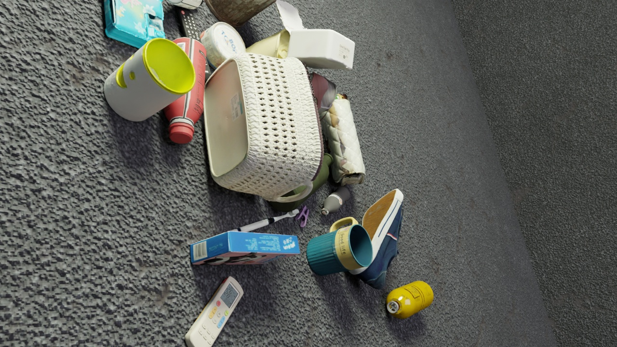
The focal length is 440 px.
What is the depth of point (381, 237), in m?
0.980
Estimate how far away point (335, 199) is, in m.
0.957
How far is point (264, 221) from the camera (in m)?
0.790
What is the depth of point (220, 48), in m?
0.815
